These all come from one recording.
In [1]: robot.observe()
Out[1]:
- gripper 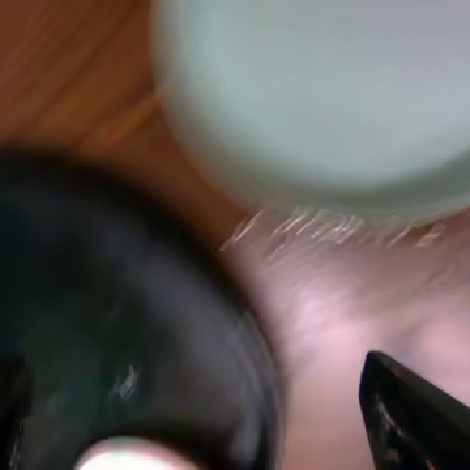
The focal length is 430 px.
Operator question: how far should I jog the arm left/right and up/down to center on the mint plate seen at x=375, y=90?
92 millimetres right, then 49 millimetres up

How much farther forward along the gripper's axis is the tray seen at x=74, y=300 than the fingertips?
about 192 millimetres

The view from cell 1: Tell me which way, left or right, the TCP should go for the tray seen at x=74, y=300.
left

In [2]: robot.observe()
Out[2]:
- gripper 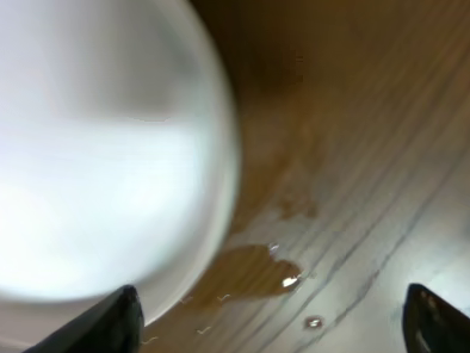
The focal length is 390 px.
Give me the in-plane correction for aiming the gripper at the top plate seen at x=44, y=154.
104 millimetres left, then 6 millimetres up

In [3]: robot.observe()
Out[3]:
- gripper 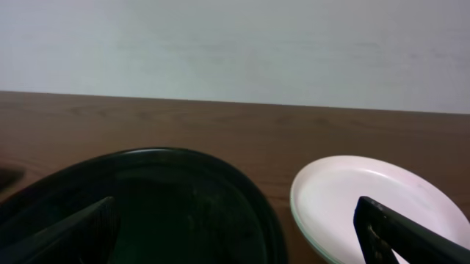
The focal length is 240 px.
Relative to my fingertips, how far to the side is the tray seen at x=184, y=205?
67 millimetres left

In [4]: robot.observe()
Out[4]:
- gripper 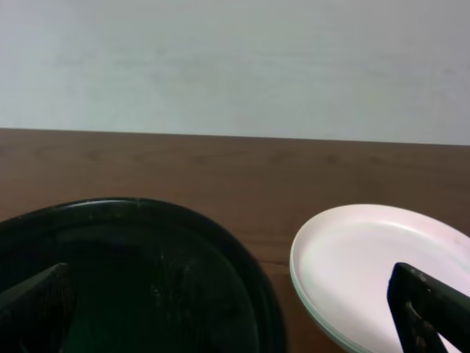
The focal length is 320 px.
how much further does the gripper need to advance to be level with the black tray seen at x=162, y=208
about 265 millimetres

